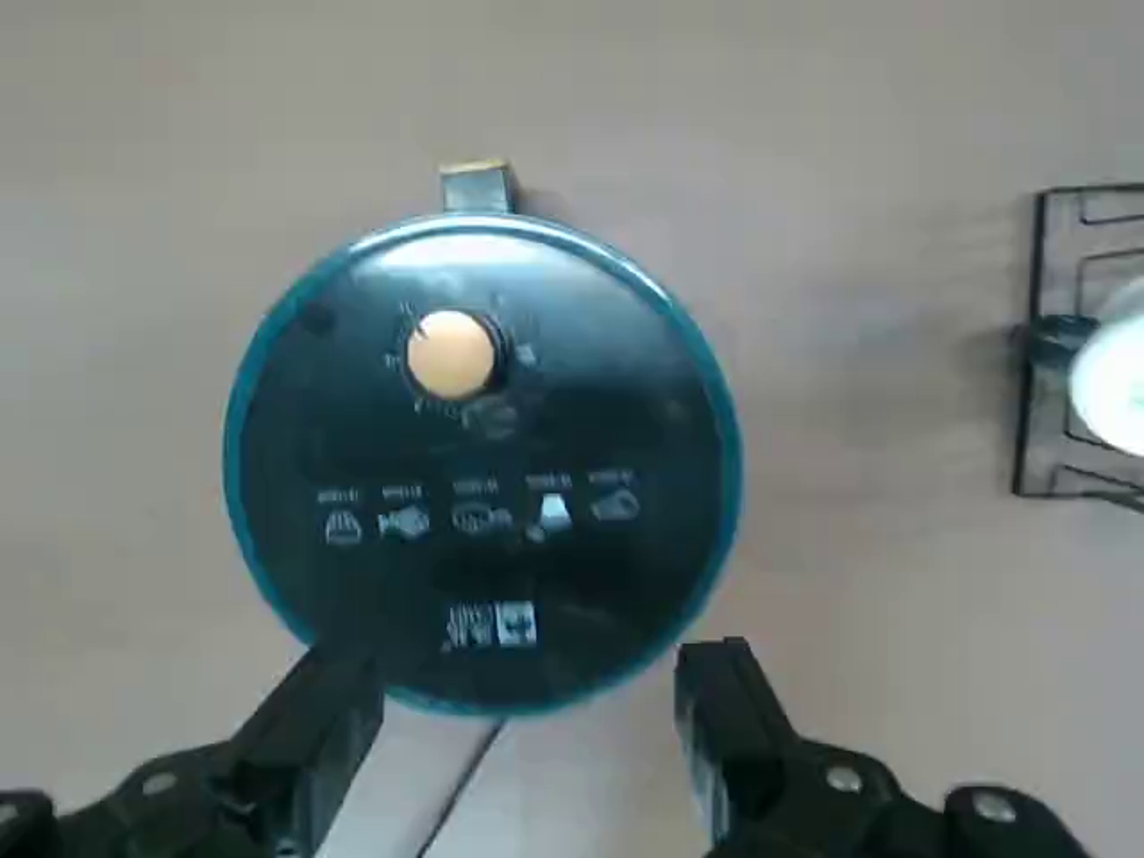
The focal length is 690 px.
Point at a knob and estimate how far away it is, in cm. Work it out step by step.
Pixel: (451, 349)
Edges: (410, 334), (490, 374)
Size in the image = sqrt((490 - 410)**2 + (374 - 334)**2) = 89 px
Actual size ~ 3.2 cm
Distance from the camera = focal length * actual size / size in the image = 690 * 3.2 / 89 = 24.8 cm
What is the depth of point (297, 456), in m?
0.276
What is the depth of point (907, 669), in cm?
56.3
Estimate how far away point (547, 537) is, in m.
0.277
